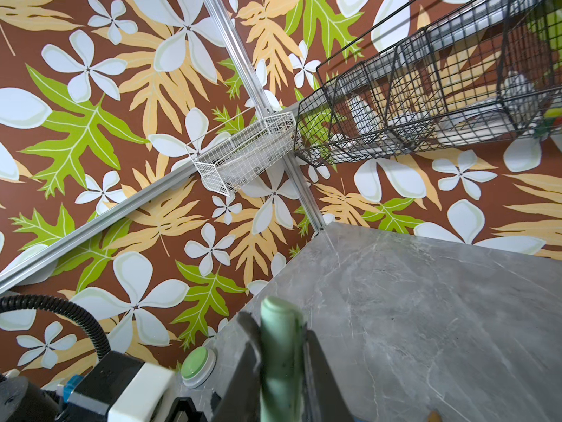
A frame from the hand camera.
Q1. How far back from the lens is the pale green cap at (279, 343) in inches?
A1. 3.2 in

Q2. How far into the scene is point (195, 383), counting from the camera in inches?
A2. 21.7 in

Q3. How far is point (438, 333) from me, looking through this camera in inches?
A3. 15.7 in

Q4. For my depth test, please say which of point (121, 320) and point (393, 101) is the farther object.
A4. point (121, 320)

